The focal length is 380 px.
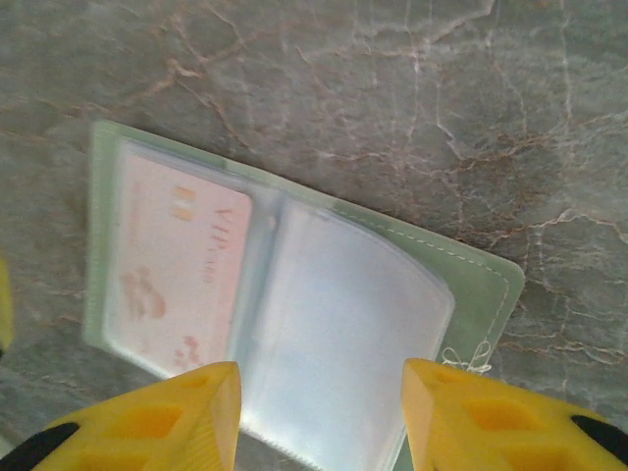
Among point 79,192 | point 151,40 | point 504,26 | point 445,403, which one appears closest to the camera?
point 445,403

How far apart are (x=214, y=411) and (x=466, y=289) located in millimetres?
78

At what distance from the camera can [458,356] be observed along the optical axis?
0.12 m

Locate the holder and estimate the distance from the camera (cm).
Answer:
[482, 273], 11.2 cm

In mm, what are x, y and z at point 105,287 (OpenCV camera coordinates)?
(-100, 26, 179)

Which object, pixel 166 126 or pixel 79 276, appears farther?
pixel 79 276

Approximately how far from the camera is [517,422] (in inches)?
2.70

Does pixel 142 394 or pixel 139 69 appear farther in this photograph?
pixel 139 69

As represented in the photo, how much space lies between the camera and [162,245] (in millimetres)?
146

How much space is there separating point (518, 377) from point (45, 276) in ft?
0.71

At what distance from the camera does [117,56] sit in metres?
0.15

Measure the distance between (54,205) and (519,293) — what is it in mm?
199

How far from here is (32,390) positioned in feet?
0.73

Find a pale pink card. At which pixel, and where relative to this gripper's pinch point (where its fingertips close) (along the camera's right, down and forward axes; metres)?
(177, 270), offset (-0.054, -0.021, 0.053)

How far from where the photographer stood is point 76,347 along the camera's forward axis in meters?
0.20

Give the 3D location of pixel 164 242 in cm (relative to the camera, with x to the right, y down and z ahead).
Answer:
(-5.8, 0.4, 14.5)

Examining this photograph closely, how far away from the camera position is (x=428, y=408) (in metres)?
0.07

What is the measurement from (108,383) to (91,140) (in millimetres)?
121

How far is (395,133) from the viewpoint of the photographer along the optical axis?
0.11 m
